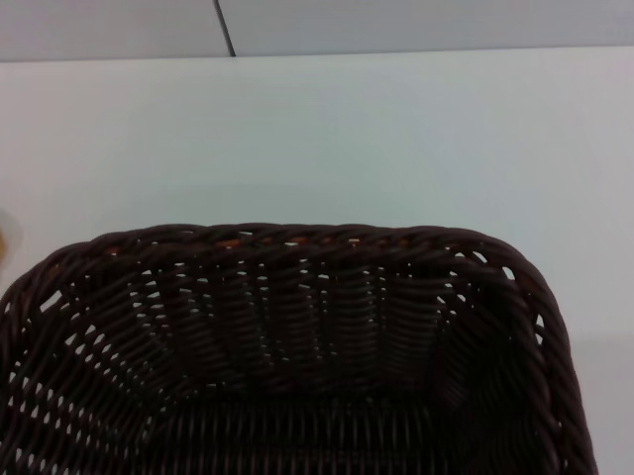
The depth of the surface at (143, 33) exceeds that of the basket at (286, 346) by 15.9cm.
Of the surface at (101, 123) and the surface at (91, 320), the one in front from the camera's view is the surface at (91, 320).
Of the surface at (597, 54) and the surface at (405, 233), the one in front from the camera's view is the surface at (405, 233).
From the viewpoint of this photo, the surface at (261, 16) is 41.0cm away.
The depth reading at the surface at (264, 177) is 38.3cm.
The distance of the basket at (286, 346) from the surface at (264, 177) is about 14.3cm.
